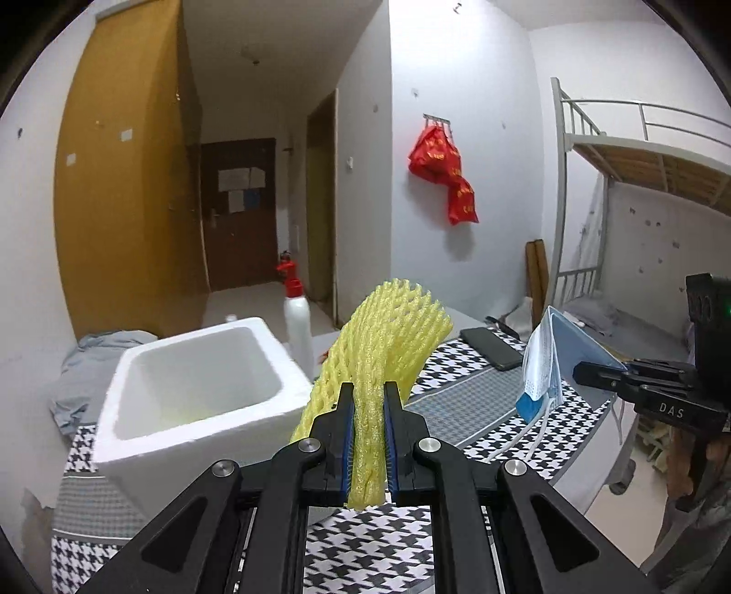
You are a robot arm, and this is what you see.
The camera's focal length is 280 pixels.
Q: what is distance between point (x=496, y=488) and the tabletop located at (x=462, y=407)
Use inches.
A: 14.3 in
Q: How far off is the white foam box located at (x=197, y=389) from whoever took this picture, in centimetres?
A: 27.5 cm
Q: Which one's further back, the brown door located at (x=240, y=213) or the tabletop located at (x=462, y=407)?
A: The brown door
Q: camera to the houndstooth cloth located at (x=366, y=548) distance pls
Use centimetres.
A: 20.2 cm
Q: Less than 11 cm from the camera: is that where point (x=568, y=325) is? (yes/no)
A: No
